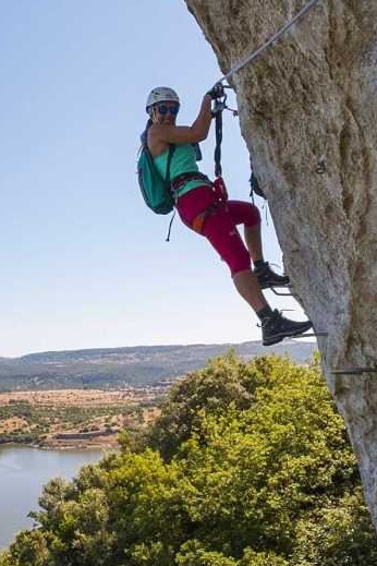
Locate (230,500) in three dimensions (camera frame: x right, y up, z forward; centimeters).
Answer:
(106, -544, 1582)

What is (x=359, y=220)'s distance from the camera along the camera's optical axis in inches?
147

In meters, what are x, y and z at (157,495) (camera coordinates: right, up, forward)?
(-0.92, -6.36, 18.99)

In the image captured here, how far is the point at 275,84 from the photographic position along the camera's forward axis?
4.25 metres

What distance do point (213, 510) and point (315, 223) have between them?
13407mm

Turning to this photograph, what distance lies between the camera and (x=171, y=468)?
67.6ft

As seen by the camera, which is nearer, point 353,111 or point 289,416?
point 353,111

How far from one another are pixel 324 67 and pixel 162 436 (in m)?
26.7

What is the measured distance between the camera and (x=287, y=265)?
4846 millimetres

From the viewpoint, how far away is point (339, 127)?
3655 mm

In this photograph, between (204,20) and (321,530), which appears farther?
(321,530)

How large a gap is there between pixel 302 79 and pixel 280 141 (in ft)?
1.96

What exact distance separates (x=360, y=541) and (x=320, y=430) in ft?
13.6

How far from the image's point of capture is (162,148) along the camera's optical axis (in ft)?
15.3

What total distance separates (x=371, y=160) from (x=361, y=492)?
13143 millimetres

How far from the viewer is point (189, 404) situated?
27920 millimetres

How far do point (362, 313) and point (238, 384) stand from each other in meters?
23.3

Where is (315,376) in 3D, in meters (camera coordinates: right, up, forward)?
(4.18, -3.09, 20.59)

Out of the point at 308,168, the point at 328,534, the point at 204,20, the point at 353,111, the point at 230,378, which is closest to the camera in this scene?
the point at 353,111

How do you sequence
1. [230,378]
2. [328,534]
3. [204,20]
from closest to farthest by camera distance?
1. [204,20]
2. [328,534]
3. [230,378]

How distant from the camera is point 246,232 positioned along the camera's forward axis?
17.1ft

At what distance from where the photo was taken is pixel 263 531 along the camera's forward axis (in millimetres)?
14845
